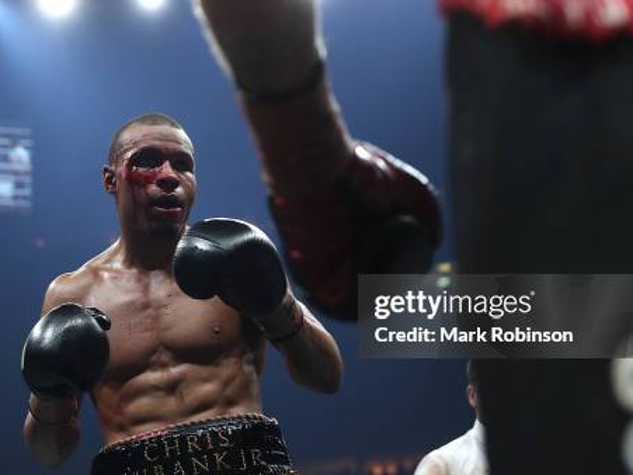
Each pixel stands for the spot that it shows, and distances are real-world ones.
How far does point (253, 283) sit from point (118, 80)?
6278 millimetres

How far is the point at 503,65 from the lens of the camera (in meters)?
0.76

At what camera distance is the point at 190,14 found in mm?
7842

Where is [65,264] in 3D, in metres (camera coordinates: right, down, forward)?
(-2.19, 0.24, 7.78)

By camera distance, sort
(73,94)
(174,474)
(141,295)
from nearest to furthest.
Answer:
(174,474), (141,295), (73,94)

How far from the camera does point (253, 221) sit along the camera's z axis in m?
8.01

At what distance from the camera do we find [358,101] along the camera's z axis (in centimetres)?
827

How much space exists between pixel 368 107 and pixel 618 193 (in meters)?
7.68

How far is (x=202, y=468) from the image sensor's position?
235 centimetres

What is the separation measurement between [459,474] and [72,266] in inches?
191

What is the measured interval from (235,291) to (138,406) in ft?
2.83

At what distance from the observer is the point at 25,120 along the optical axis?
7461mm

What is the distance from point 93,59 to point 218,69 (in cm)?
111

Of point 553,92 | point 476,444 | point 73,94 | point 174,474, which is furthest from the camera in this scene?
point 73,94

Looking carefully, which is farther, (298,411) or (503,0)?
(298,411)

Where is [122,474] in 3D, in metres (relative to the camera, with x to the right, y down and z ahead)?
(-0.52, 0.64, 2.42)

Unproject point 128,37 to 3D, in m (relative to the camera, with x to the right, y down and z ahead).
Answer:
(-1.63, -1.73, 7.74)

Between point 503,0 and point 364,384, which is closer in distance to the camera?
point 503,0

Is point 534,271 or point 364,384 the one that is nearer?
point 534,271

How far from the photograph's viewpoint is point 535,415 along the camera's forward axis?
757 millimetres

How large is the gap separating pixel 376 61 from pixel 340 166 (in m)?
7.28

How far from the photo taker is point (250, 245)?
1900mm

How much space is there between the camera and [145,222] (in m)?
2.81
